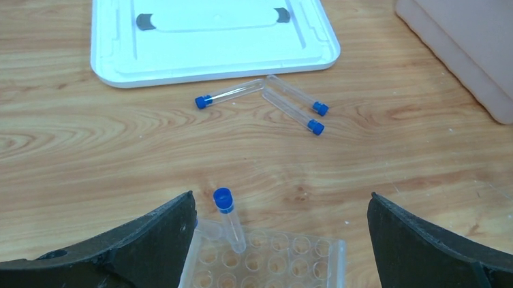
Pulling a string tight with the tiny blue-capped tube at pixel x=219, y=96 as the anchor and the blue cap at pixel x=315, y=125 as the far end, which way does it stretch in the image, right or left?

right

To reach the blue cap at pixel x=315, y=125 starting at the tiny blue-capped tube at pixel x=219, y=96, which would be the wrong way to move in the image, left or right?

left

